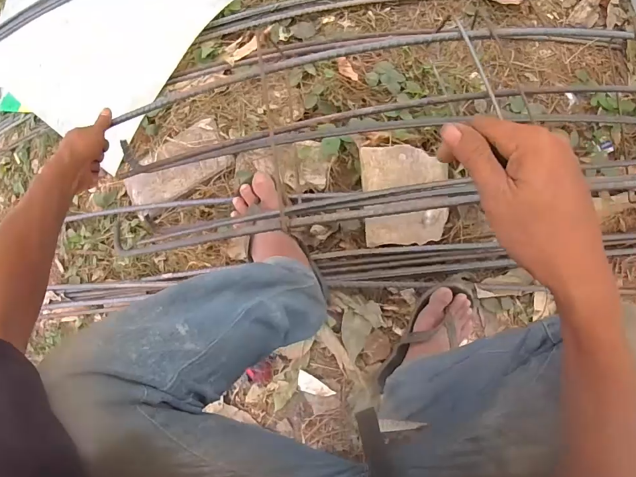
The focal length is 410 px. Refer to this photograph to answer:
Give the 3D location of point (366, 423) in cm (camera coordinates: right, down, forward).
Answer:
(5.4, 20.1, 41.1)

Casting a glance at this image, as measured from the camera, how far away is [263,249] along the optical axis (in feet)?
2.100

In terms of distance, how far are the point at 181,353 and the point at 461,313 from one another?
18.27 inches

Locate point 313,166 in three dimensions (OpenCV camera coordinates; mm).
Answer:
(-8, -117, 653)

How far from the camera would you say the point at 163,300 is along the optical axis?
1.312ft

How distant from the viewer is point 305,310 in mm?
567

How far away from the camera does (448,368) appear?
505 millimetres

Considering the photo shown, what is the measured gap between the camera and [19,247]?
0.262 m

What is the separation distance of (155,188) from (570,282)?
2.164 ft

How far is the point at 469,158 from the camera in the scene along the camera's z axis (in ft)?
0.824

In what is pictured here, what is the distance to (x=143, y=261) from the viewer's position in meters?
0.719

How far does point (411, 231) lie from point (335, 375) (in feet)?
0.962

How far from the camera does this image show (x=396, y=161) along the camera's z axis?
0.632 metres

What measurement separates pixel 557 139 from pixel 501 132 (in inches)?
1.50

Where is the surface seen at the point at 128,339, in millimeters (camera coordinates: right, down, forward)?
(-165, 84, 320)

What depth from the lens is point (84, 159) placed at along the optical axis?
418 millimetres

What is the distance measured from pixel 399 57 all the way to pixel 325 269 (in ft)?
1.291

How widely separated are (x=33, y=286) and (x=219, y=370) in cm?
19.6
